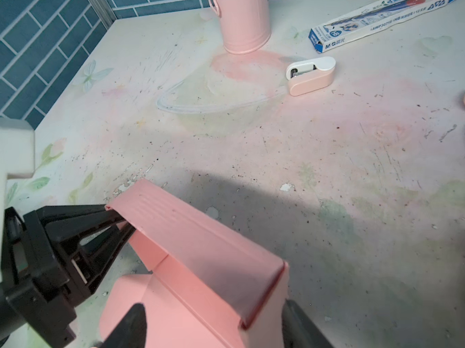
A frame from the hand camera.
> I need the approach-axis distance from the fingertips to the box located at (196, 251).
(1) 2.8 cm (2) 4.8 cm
2
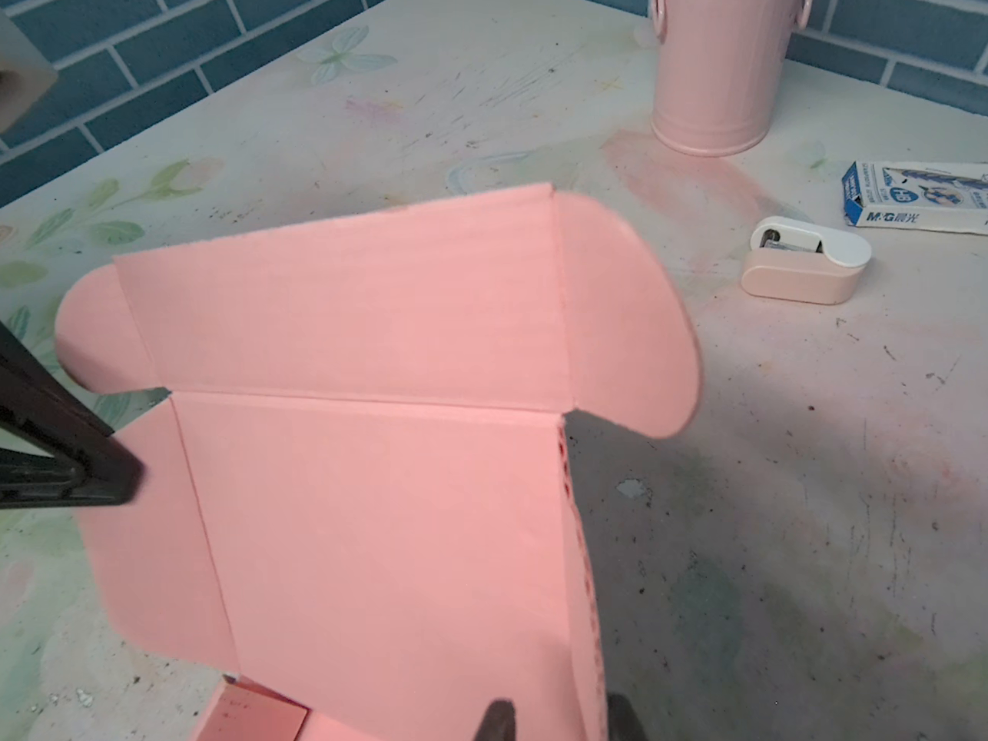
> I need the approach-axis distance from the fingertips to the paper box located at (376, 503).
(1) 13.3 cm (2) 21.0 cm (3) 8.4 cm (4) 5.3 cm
4
